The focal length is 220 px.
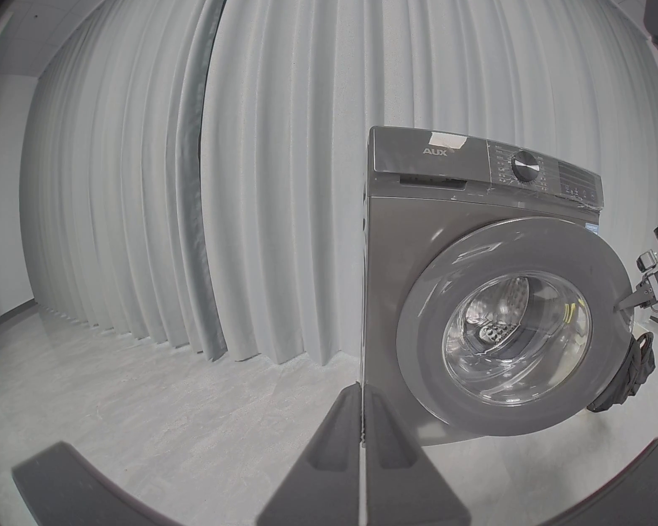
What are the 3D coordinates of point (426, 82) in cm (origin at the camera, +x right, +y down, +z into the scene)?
(35.5, -71.3, 65.2)

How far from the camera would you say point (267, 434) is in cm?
61.2

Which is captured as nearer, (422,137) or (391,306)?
(422,137)

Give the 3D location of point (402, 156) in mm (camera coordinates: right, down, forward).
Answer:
(118, -181, 331)

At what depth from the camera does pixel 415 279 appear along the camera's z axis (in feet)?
1.275

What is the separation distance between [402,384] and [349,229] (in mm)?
589

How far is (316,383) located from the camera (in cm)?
85.6

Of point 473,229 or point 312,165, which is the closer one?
point 473,229

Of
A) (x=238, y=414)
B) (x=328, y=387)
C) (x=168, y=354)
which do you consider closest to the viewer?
(x=238, y=414)

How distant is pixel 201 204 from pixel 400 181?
2.821ft

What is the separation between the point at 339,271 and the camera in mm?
905

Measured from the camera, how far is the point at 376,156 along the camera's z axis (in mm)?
337

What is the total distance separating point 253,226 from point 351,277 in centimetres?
44.1

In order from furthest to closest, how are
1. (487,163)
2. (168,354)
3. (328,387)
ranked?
1. (168,354)
2. (328,387)
3. (487,163)

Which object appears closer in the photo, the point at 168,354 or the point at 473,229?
the point at 473,229

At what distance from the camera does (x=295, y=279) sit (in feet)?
3.053

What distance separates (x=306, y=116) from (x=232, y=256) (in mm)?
620

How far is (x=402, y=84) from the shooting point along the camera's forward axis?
2.244ft

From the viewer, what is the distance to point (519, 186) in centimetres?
30.3

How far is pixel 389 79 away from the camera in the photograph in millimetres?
704

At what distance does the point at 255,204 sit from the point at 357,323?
643 mm

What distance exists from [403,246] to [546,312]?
0.423m

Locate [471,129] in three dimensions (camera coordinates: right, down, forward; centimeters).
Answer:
(54.0, -53.3, 66.4)
